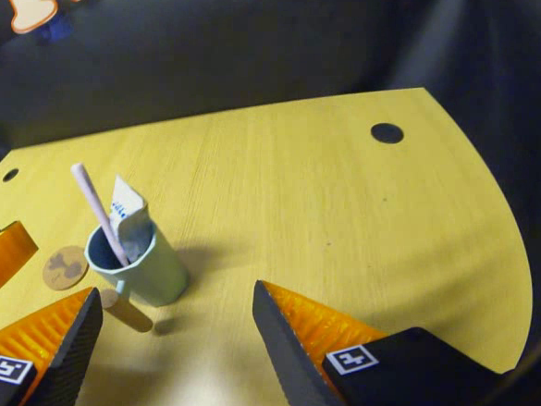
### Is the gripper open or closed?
It's open.

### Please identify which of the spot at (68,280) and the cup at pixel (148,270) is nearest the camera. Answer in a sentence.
It's the cup at pixel (148,270).

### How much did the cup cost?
Can't tell from the photo.

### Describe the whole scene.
A light wooden table with a rounded edge stands against a dark background. On its left side is a pale cup holding a pink stick-like item and a white tube or packet, with a flat round brown disc beside it. Orange and black gripper fingers reach in from the bottom of the view.

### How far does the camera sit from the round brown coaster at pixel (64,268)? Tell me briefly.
Depth: 31.4 centimetres.

